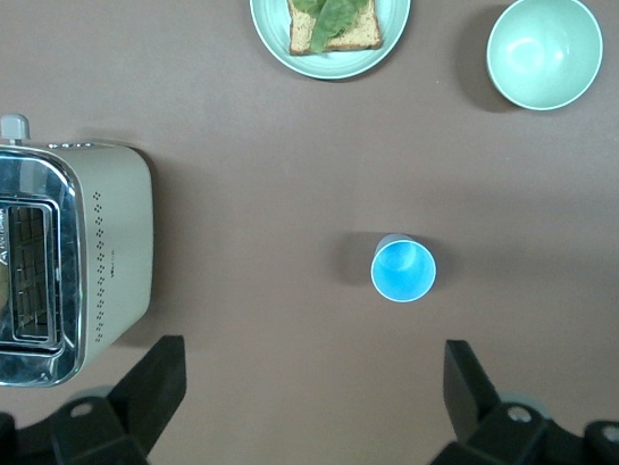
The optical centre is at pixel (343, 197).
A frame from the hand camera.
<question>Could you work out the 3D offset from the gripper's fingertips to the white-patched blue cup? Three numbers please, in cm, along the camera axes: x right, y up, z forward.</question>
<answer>[9.2, -3.1, 42.9]</answer>
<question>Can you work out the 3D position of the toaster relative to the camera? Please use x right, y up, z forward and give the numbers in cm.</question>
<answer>[-27.6, -1.1, 43.3]</answer>
